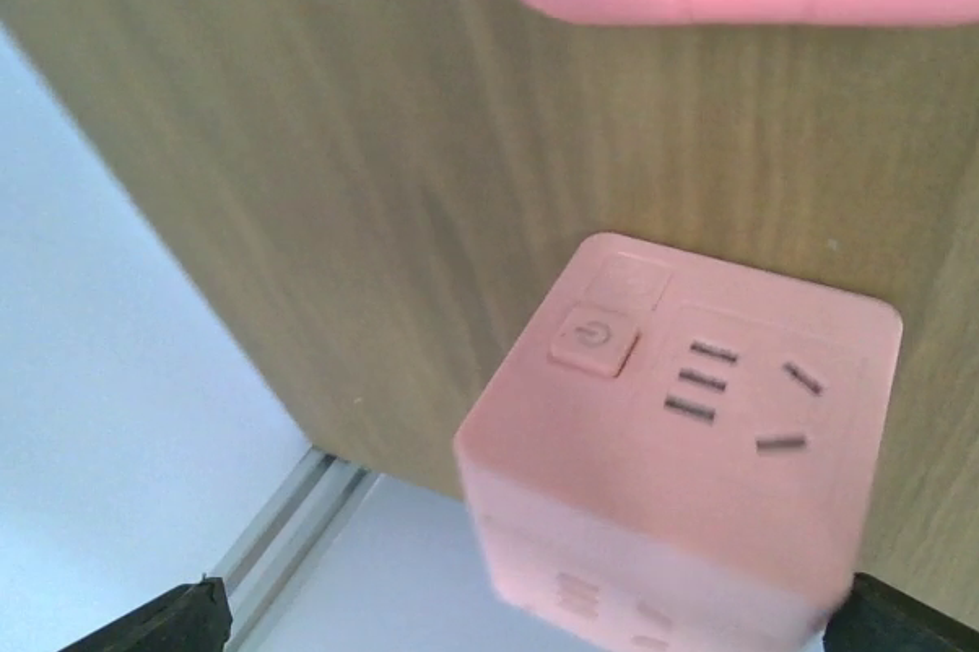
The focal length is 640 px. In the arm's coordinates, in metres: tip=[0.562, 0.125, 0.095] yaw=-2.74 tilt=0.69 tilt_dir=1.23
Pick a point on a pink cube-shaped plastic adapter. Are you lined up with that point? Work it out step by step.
Pink cube-shaped plastic adapter: at (667, 451)
Going straight down, the gripper lands at: (560, 548)
Error right in the image ≈ 0.010 m
Error up in the image ≈ 0.016 m
Image right, in the arm's axes = (cos(yaw), sin(yaw)) = (cos(-2.74), sin(-2.74)) = (-0.920, -0.391)
Image up, in the arm's axes = (-sin(yaw), cos(yaw)) = (0.391, -0.920)
Move = error right × image right + error up × image up = 0.010 × (-0.920, -0.391) + 0.016 × (0.391, -0.920) = (-0.003, -0.019) m
Target = tip + move = (0.562, 0.125) + (-0.003, -0.019) = (0.559, 0.106) m
Length of the move = √((-0.003)² + (-0.019)²) = 0.019 m
Lined up (within 0.02 m)? 0.019 < 0.02, so yes
